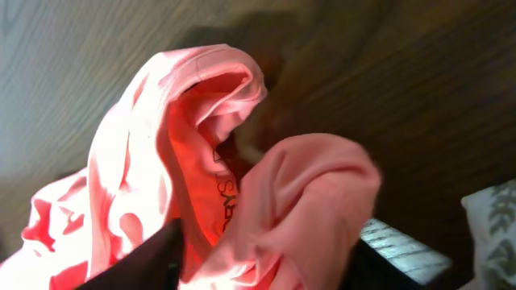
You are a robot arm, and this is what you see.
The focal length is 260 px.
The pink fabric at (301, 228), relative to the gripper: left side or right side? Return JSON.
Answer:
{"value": "right"}
